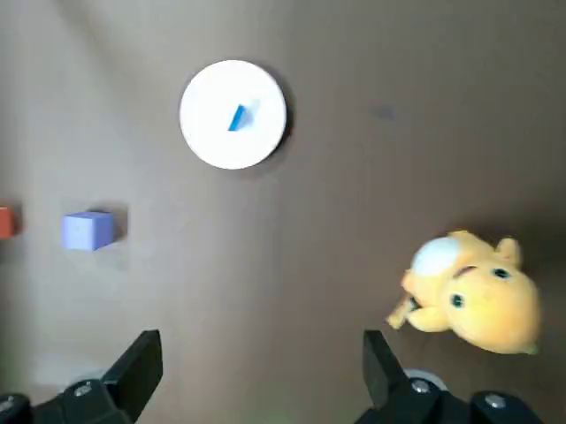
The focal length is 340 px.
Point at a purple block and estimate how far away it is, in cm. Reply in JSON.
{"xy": [87, 230], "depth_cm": 61.2}
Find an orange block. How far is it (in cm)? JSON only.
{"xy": [6, 216], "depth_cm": 67.8}
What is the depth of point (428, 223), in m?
0.60
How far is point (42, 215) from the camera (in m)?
0.68
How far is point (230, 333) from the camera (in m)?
0.68
